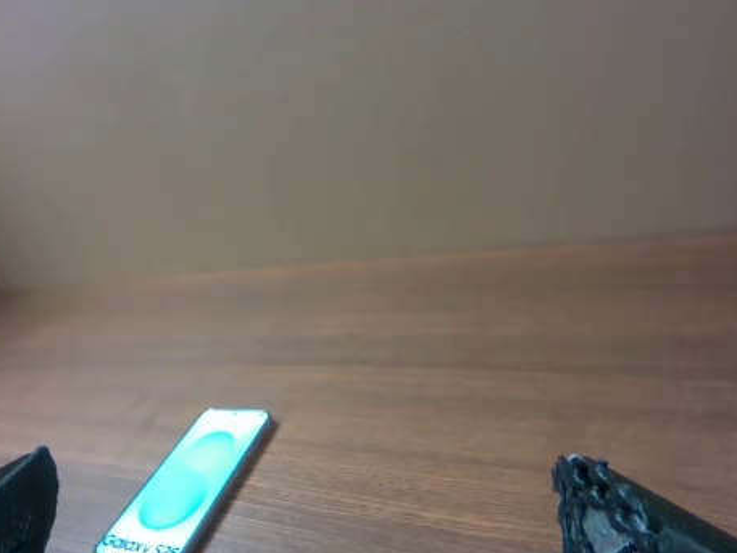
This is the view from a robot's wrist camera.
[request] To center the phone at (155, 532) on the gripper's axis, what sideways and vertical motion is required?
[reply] Move 10 centimeters to the left and 21 centimeters down.
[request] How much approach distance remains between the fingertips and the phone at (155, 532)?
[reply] 17 centimeters ahead.
